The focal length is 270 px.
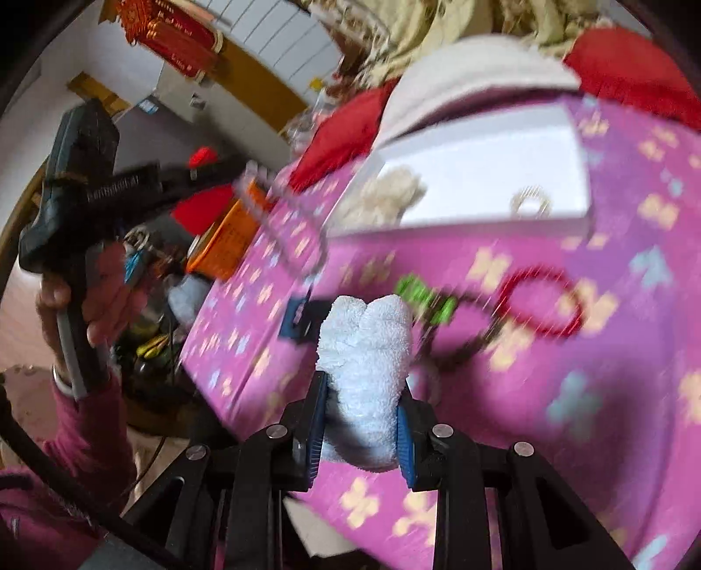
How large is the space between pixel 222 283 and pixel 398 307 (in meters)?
0.747

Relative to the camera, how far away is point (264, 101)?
3.679 ft

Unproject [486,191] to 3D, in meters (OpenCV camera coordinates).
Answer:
(0.144, -0.129, 0.244)

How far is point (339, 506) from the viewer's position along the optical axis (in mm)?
180

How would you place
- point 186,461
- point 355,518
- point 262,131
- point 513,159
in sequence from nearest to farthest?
1. point 186,461
2. point 355,518
3. point 513,159
4. point 262,131

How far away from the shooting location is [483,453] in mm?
68

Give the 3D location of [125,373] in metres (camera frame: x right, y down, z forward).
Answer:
(-1.241, 0.339, 1.055)

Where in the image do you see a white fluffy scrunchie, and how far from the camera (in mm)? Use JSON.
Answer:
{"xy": [366, 351], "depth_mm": 114}

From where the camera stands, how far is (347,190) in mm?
397

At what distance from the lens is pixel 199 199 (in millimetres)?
579

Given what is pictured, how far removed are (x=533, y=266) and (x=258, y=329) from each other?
15.47 inches

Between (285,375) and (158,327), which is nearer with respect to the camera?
(285,375)

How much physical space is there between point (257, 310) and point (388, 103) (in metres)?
0.490

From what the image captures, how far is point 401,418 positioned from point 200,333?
2.411 ft

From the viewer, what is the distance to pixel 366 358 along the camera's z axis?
11.2cm

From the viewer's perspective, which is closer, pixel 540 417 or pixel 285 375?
pixel 540 417

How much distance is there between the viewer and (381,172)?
42.2 cm

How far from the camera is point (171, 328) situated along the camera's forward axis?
1176mm
